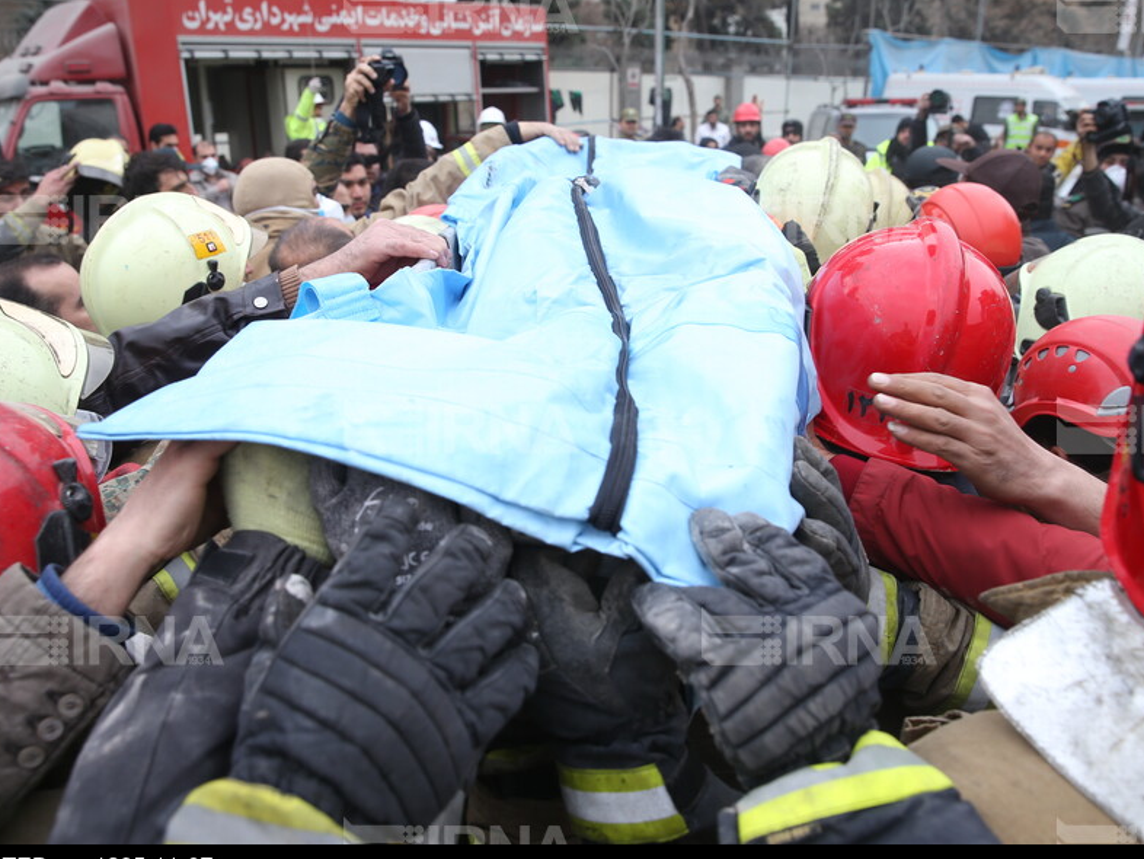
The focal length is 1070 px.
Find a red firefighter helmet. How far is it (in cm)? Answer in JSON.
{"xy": [903, 329], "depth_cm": 123.0}
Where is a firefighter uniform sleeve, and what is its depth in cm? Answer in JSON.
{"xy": [858, 804], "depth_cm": 82.0}
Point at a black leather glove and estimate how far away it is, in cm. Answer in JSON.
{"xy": [389, 679], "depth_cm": 82.6}
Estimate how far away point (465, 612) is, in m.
0.89
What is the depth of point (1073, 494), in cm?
110.7
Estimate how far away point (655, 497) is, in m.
0.94
